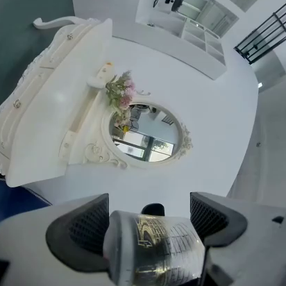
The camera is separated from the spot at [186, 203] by 75.7cm.
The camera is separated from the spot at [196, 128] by 87.8cm.
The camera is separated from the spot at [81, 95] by 56.2cm.
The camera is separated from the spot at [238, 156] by 97.3cm.
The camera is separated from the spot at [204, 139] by 88.0cm.
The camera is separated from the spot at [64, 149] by 51.9cm.
